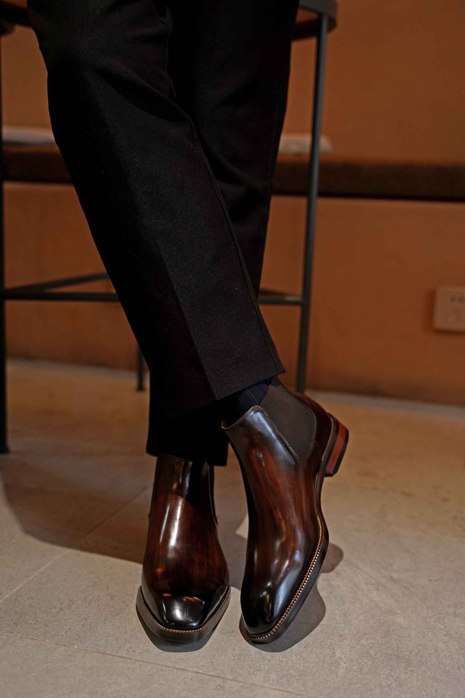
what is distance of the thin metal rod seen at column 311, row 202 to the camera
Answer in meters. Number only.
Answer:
1.726
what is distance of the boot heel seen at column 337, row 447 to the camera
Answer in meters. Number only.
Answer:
1.149
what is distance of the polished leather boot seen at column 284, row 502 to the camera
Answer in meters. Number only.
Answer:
1.043
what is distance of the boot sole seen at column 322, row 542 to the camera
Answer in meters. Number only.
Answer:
1.053
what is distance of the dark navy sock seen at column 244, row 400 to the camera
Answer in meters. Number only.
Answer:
1.037
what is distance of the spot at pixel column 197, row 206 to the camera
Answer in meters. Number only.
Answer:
1.027
